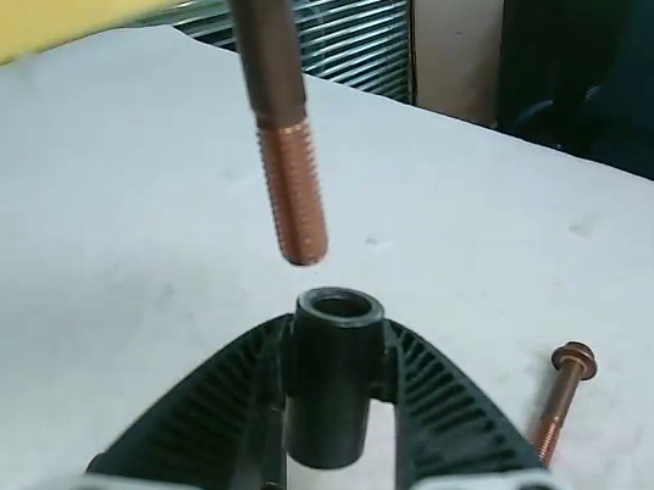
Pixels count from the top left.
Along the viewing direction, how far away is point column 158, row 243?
Estimated at 0.351 m.

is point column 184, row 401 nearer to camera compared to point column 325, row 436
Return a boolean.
true

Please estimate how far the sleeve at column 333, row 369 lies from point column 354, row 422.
About 0.016 m apart.

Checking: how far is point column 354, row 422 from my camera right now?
0.126 m, roughly.

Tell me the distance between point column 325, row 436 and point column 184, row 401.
It's about 0.041 m.

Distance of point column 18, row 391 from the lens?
It's roughly 0.258 m from the lens.

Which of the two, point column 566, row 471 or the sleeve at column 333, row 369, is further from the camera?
Probably point column 566, row 471.

